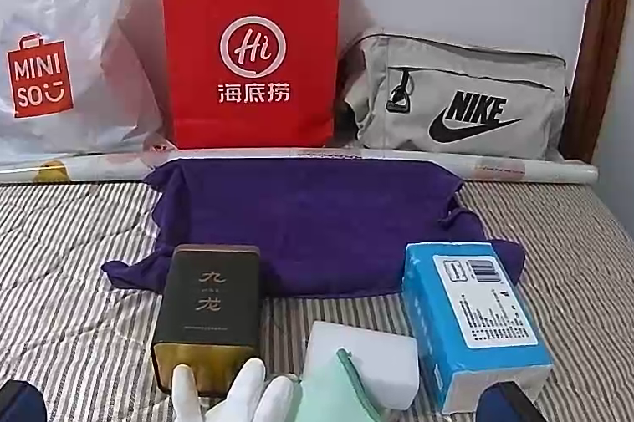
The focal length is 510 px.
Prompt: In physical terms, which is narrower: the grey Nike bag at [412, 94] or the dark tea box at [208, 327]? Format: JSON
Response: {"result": "dark tea box"}

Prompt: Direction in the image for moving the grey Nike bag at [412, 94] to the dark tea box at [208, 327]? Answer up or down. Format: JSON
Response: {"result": "down"}

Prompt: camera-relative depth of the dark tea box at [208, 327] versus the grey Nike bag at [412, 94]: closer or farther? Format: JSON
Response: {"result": "closer"}

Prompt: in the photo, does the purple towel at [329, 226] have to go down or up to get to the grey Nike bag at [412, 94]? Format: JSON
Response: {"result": "up"}

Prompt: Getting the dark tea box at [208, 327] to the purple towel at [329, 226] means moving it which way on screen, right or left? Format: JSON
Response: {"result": "right"}

